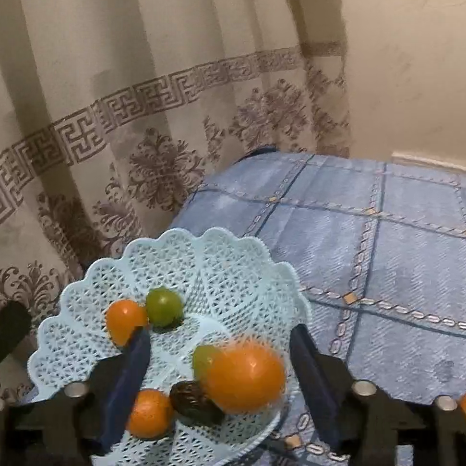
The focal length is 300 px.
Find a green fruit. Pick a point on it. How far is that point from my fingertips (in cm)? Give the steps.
Where the fingertips would meet: at (222, 336), depth ≈ 12.9 cm
Green fruit: at (162, 303), depth ≈ 24.7 cm
Ahead = object depth − fingertip depth = 24.7 − 12.9 = 11.8 cm
Right of the fingertips ≈ -5.0 cm
Down from the fingertips ≈ 0.5 cm
Total distance = √(ahead² + right² + down²) = √(11.8² + (-5.0)² + 0.5²) = 12.8 cm
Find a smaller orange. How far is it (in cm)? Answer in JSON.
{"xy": [125, 316], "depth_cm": 23.6}
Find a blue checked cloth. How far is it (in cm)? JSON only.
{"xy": [439, 281], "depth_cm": 22.2}
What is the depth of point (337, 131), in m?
0.946
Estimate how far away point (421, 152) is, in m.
0.832
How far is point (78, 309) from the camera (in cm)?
25.0
